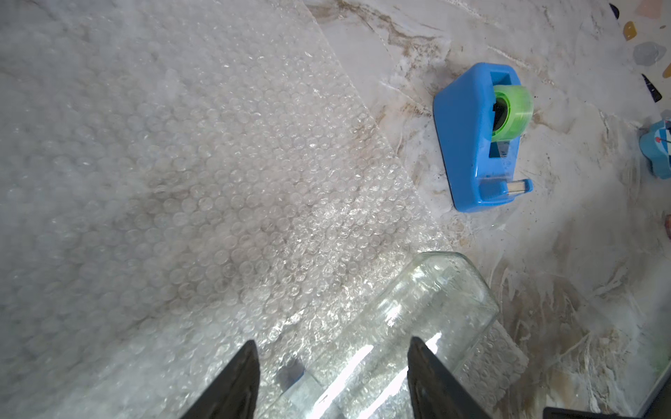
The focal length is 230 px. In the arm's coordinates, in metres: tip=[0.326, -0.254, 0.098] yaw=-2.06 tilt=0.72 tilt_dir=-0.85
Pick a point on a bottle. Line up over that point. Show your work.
Bottle: pixel (371, 374)
Spot straight below the gripper: (297, 312)
Gap right in the picture ≈ 0.059 m
Gap up in the picture ≈ -0.048 m
Picture right, in the arm's axes = (cos(yaw), sin(yaw)) = (cos(-2.06), sin(-2.06)) = (-0.470, -0.883)
Picture up, in the arm's axes = (-sin(yaw), cos(yaw)) = (0.883, -0.470)
Move = gap right * picture right + gap up * picture up = 0.059 * (-0.470, -0.883) + (-0.048) * (0.883, -0.470) = (-0.070, -0.030) m
New position = tip + move = (0.326, -0.254) + (-0.070, -0.030) = (0.256, -0.284) m
Length of the move = sqrt((-0.070)^2 + (-0.030)^2) = 0.076 m
Lined up before the move (within 0.02 m)? 0.076 >= 0.02, so no
